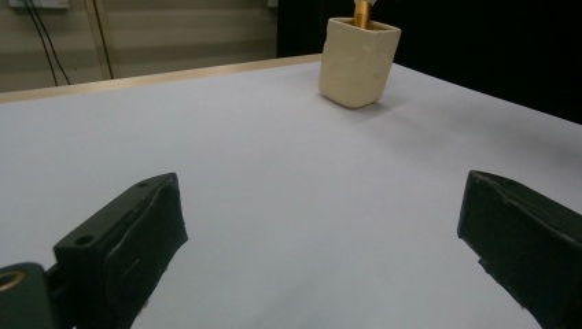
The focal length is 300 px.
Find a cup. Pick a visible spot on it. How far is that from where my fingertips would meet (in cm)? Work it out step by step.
Where the fingertips would meet: at (316, 184), depth: about 11.4 cm
Cup: at (357, 62), depth: about 39.1 cm
Ahead = object depth - fingertip depth = 39.1 - 11.4 = 27.7 cm
Right of the fingertips: about 7.7 cm
Down from the fingertips: about -14.2 cm
Straight-line distance = sqrt(ahead^2 + right^2 + down^2) = sqrt(27.7^2 + 7.7^2 + (-14.2)^2) = 32.1 cm
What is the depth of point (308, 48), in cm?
138.8
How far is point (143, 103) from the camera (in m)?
0.38
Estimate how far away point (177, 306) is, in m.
0.17
